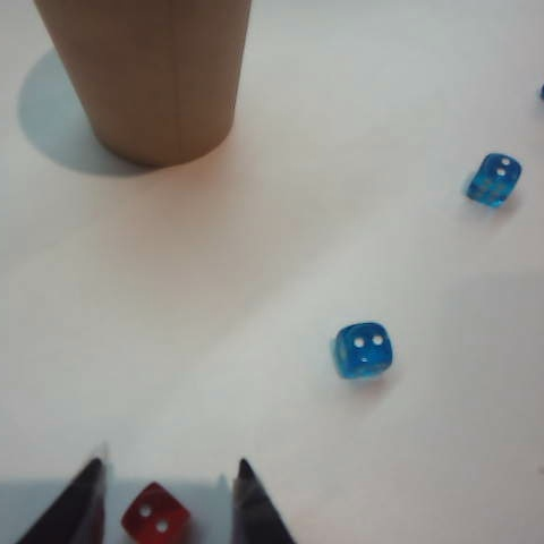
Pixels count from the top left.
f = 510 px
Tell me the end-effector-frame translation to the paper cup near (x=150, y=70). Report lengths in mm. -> Travel 9 mm to the left, 60 mm up and 78 mm forward.
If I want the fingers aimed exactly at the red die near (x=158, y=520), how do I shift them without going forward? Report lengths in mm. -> Jog 4 mm to the left and 21 mm down.
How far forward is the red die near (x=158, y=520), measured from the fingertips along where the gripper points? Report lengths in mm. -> Still 7 mm.
